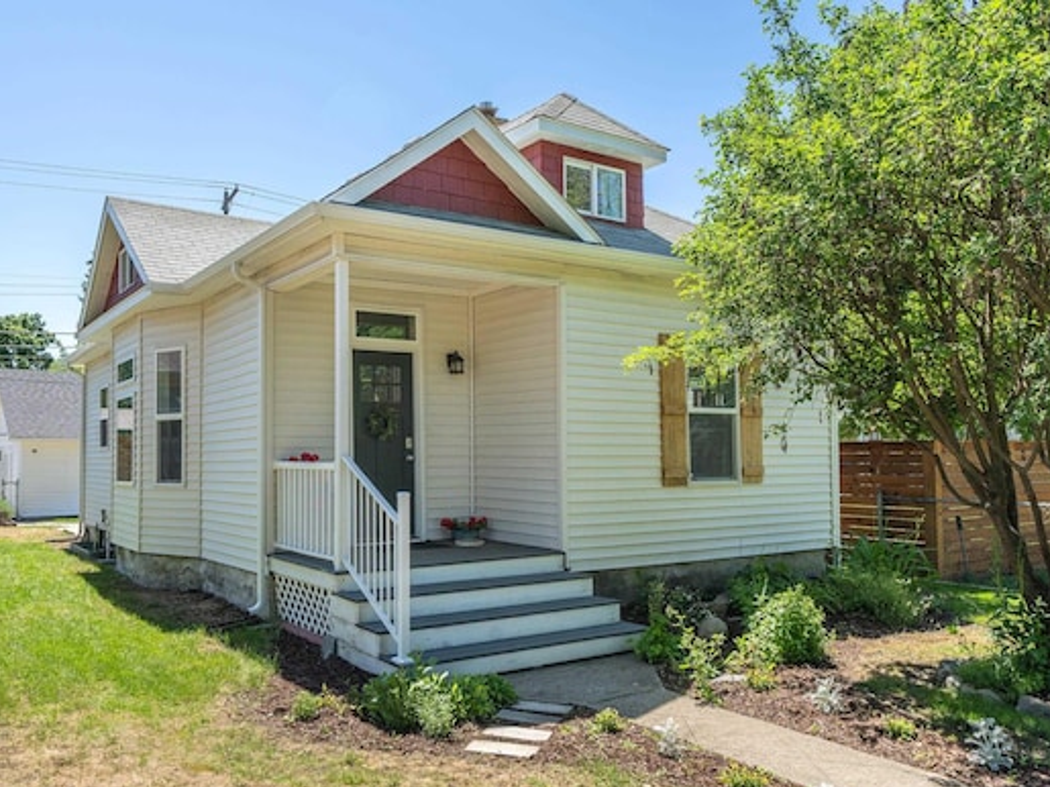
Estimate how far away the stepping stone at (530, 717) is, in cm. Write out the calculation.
Edges: (497, 714), (565, 717)
True size ≈ 42.8 cm
Size in the image = sqrt((565 - 497)^2 + (717 - 714)^2) = 68 px
Focal length ≈ 750 px
Depth = focal length * true size / size in the image = 750 * 42.8 / 68 = 472.1 cm
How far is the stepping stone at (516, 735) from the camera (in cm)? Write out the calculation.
Edges: (484, 730), (550, 736)
True size ≈ 39.2 cm
Size in the image = sqrt((550 - 484)^2 + (736 - 730)^2) = 66 px
Depth = focal length * true size / size in the image = 750 * 39.2 / 66 = 445.5 cm
